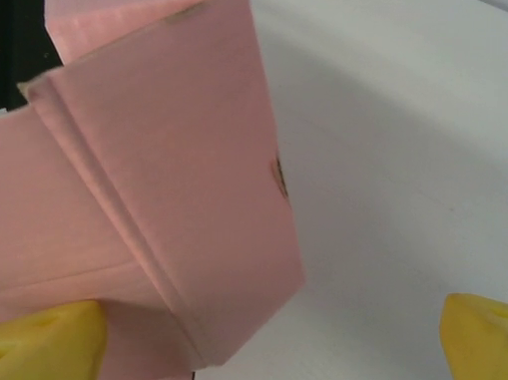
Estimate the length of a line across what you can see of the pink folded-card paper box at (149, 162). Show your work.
Real size: about 7.8 cm
Opposite edges: (64, 302), (248, 2)
Size in pixels = sqrt((248 - 64)^2 + (302 - 2)^2) = 352 px
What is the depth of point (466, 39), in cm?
40.9
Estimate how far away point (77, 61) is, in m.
0.064
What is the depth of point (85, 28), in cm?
7.0
